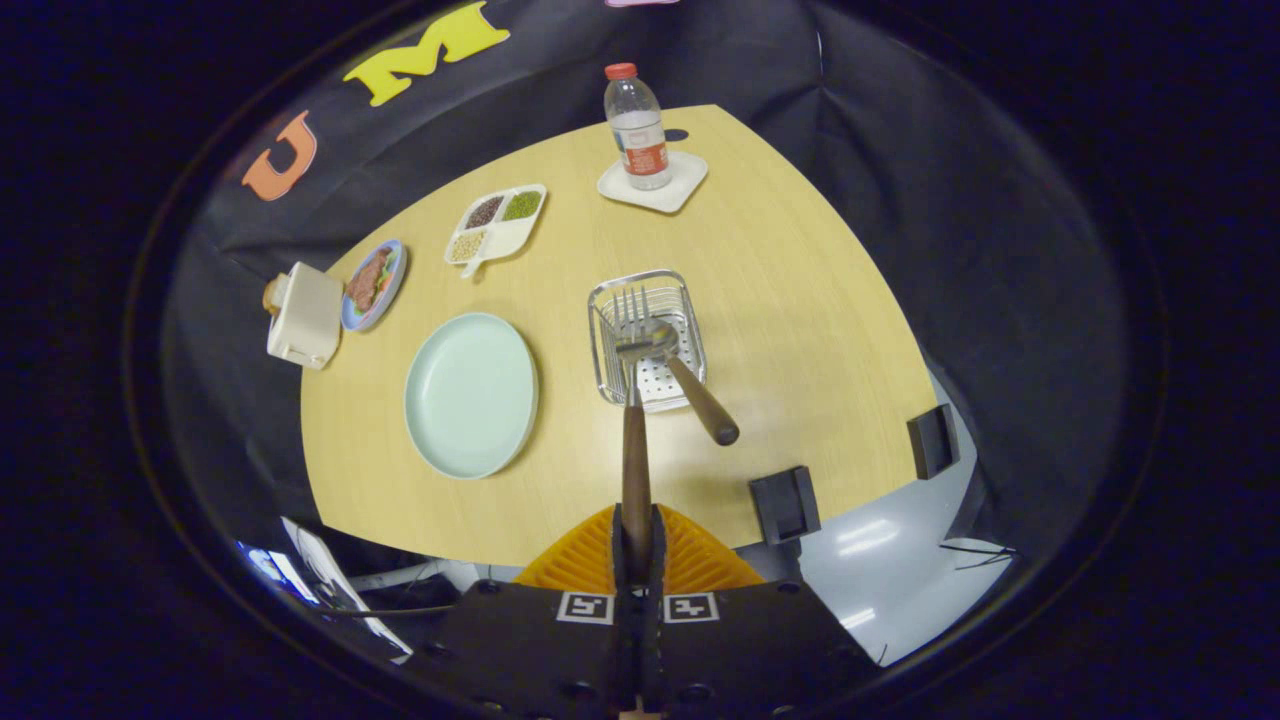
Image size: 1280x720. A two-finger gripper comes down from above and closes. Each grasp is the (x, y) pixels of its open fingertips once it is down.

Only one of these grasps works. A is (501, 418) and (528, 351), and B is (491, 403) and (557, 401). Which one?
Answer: B

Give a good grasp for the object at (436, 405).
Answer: [[483, 382], [549, 387]]

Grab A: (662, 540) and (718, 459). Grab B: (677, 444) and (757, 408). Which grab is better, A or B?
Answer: B

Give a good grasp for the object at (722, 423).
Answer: [[661, 432], [747, 383]]

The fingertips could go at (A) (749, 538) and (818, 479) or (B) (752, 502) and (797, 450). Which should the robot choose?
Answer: A

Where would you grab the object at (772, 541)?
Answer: [[744, 514], [820, 491]]

